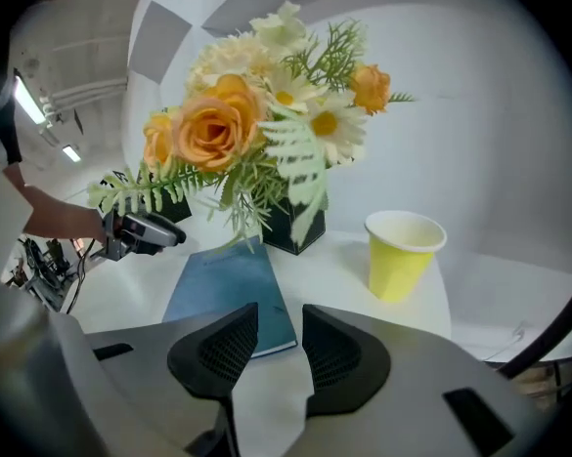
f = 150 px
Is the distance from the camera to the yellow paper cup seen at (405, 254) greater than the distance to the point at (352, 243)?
No
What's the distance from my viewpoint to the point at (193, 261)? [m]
Roughly 0.249 meters.
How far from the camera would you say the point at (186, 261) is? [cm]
The point at (186, 261) sits about 26.0 centimeters away.
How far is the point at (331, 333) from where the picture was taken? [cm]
Around 6.8 centimeters.
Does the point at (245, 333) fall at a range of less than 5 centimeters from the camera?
No
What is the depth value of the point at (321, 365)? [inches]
About 2.7 inches from the camera.
